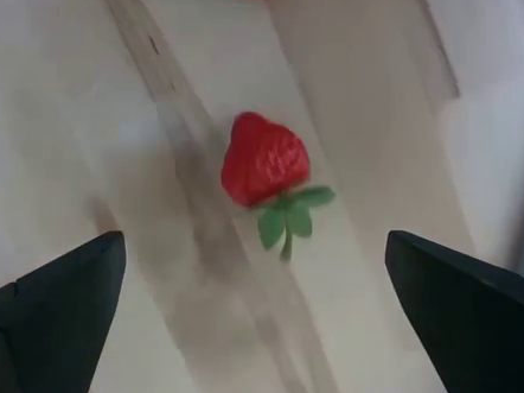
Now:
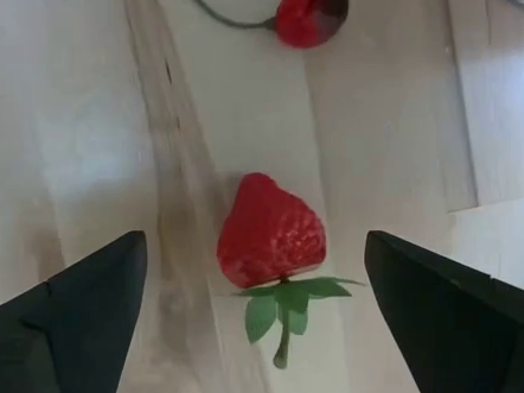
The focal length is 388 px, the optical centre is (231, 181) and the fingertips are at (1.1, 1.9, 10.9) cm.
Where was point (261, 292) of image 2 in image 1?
[261, 204]
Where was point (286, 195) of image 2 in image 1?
[267, 123]
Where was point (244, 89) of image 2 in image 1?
[220, 44]
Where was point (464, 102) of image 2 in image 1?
[428, 5]
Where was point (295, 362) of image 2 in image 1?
[314, 259]
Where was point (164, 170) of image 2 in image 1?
[171, 128]
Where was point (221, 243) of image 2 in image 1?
[223, 175]
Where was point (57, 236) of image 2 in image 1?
[102, 200]
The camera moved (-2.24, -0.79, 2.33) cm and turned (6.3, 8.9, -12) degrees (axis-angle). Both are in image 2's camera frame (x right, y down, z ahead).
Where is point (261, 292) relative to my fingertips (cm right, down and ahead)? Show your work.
Same point in image 1: (261, 204)
Lens distortion: small
Without the rotation = (261, 204) rotated by (-6.3, -8.9, 12) degrees = (191, 247)
Parallax in x = 191 - 261 = -70 px
Pixels from centre = 191 - 231 = -40 px
Depth = (focal length * move right - pixels from centre * move ahead) / parallax = (388 * (-2.24) - (-40) * 2.33) / (-70) = (-869.12 - (-93.2)) / (-70) = -775.92 / (-70) = 11.1 cm
Right of the camera = (x - centre x) * depth / focal length = (261 - 231) * 11.1 / 388 = 0.9 cm
Down from the camera = (y - centre y) * depth / focal length = (292 - 181) * 11.1 / 388 = 3.2 cm
From the fingertips = (right, down, depth) - fingertips = (0.9, 3.2, 11.1) - (1.1, 1.9, 10.9) = (-0.2, 1.3, 0.2) cm
Between the fingers? maybe
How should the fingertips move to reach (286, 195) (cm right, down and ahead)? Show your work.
Same point in image 1: (267, 123)
Lens distortion: small
Without the rotation = (267, 123) rotated by (-6.3, -8.9, 12) degrees = (214, 168)
Parallax in x = 214 - 286 = -72 px
Pixels from centre = 214 - 231 = -17 px
Depth = (focal length * move right - pixels from centre * move ahead) / parallax = (388 * (-2.24) - (-17) * 2.33) / (-72) = (-869.12 - (-39.61)) / (-72) = -829.51 / (-72) = 11.5 cm
Right of the camera = (x - centre x) * depth / focal length = (286 - 231) * 11.5 / 388 = 1.6 cm
Down from the camera = (y - centre y) * depth / focal length = (195 - 181) * 11.5 / 388 = 0.4 cm
From the fingertips = (right, down, depth) - fingertips = (1.6, 0.4, 11.5) - (1.1, 1.9, 10.9) = (0.5, -1.5, 0.6) cm
Between the fingers? maybe
